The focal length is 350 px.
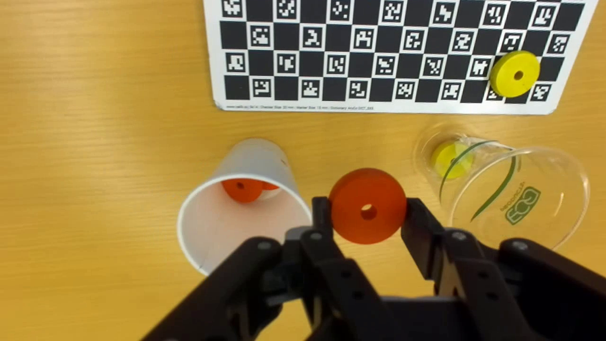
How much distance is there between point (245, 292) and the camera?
0.098m

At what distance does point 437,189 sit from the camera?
0.954 ft

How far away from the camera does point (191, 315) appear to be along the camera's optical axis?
0.286 ft

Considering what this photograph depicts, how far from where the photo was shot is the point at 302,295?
0.122 meters

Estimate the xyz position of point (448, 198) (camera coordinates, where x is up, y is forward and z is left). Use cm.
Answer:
(-1.8, 25.1, -10.4)

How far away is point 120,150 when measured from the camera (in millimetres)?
309

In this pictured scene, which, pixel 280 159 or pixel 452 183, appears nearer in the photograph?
pixel 452 183

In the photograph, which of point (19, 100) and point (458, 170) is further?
point (19, 100)

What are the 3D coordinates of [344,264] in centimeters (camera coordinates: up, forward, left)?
(-2.7, 10.1, -1.2)

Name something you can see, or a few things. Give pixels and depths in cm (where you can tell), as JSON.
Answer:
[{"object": "white cup", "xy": [242, 224], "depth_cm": 29.1}, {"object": "orange ring", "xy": [360, 193]}]

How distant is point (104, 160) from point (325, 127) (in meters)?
0.200

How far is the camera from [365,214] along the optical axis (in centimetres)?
16.6

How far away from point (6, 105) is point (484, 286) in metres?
0.362

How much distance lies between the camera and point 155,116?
0.978 feet

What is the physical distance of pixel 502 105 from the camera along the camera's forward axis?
1.000 ft

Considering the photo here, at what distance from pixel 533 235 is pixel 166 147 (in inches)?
12.04

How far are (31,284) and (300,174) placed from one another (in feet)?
1.008

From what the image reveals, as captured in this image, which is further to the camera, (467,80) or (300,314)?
(300,314)
